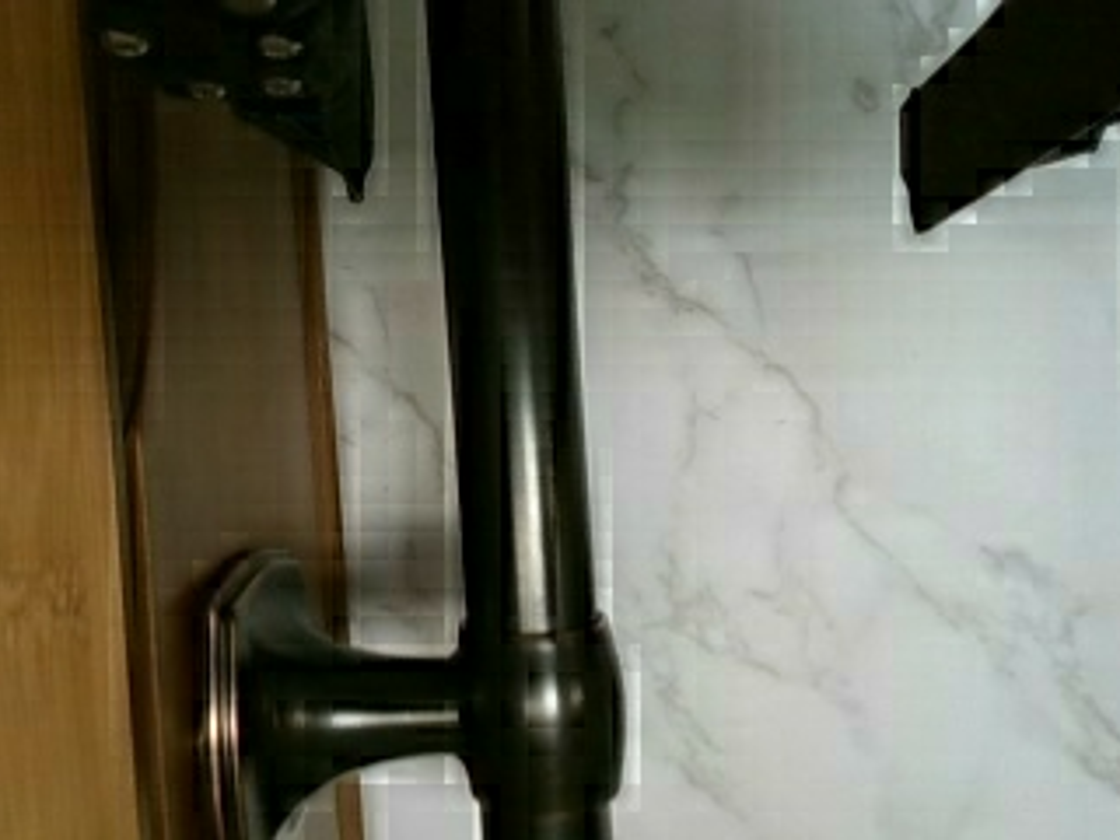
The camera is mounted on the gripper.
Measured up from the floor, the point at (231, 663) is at 0.097 metres.
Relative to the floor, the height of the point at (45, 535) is 0.128 metres.
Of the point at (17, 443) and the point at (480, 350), the point at (17, 443) is higher.
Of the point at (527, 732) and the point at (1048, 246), the point at (527, 732) is higher.
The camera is 0.254 metres above the floor.
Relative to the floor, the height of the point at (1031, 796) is 0.000 metres.
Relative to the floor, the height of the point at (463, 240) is 0.082 metres.
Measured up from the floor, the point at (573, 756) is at 0.086 metres.
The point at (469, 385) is 0.081 metres above the floor.
